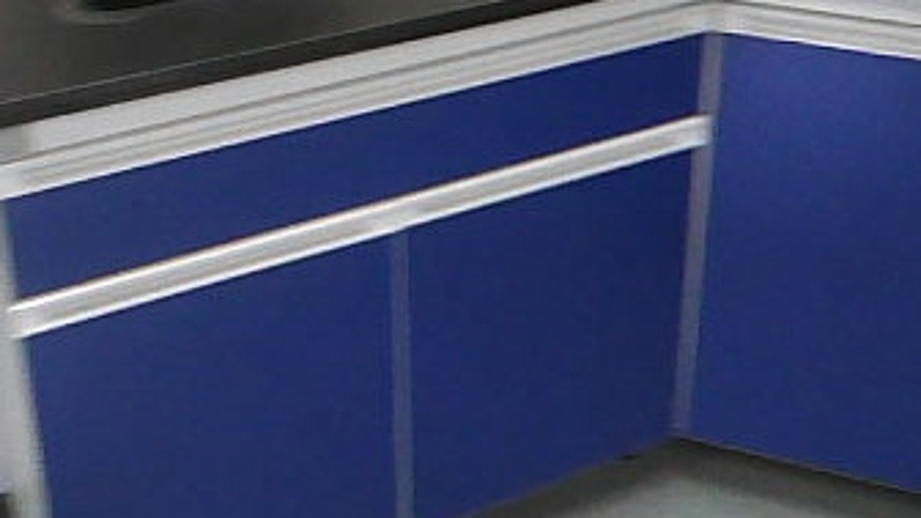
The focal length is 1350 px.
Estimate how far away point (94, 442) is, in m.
1.34
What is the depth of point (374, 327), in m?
1.45
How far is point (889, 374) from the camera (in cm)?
160.7
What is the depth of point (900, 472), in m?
1.67
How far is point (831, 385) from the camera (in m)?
1.64
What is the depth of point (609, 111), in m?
1.47
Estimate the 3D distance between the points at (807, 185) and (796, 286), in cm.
13.8
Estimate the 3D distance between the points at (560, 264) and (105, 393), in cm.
51.8
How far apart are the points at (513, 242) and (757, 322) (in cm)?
36.5
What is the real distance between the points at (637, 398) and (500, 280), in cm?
31.2
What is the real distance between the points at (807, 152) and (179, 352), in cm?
72.2
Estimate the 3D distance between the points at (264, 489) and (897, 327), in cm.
75.5
